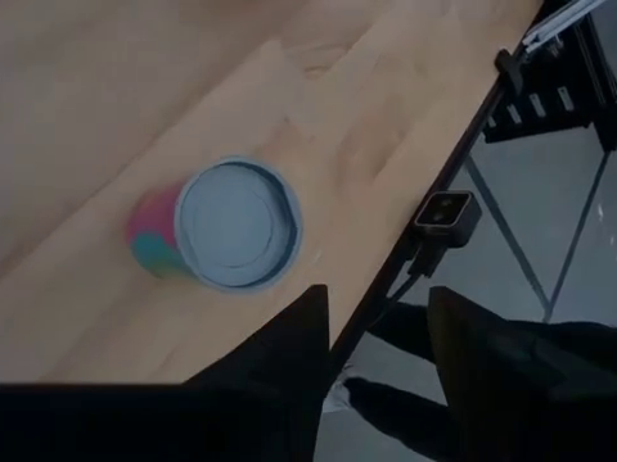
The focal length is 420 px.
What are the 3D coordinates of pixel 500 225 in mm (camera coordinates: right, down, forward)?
(962, -29, 2001)

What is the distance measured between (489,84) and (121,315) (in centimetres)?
44.5

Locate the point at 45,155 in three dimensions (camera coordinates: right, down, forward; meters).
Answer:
(-0.135, -0.039, 0.227)

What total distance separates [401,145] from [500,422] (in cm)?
33.8

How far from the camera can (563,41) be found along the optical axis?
1.914 ft

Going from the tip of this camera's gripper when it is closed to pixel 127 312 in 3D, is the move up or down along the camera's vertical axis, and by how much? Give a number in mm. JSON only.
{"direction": "down", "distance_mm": 27}

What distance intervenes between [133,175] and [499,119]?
68.7cm

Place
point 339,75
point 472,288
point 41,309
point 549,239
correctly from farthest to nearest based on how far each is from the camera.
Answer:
point 549,239 > point 472,288 > point 339,75 > point 41,309

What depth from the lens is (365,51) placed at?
35.7 centimetres

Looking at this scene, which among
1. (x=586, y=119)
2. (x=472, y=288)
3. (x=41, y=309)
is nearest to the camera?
(x=41, y=309)

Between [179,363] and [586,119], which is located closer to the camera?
[179,363]

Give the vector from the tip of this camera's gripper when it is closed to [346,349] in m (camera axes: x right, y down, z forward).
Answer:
(0.011, 0.077, 0.228)

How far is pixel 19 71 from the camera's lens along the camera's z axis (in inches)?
8.71

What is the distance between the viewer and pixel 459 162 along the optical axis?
43.3 centimetres

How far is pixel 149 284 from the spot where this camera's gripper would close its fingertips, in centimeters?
18.5

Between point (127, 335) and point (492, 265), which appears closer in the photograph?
point (127, 335)

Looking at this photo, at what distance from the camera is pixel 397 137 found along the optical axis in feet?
1.238

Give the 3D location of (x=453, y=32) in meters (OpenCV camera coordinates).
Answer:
(0.154, -0.212, 0.431)

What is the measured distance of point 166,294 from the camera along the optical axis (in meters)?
0.259

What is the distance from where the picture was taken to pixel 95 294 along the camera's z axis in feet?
0.781

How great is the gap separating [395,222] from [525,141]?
2149 mm

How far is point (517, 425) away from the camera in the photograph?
0.061 meters

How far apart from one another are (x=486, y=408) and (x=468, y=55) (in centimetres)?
46.1

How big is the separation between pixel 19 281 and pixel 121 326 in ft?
0.177

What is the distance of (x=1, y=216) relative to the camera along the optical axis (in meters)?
0.216

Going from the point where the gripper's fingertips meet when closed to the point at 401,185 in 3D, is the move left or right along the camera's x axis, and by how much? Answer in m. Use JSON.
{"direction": "right", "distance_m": 0.067}

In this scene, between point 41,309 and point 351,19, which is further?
point 351,19
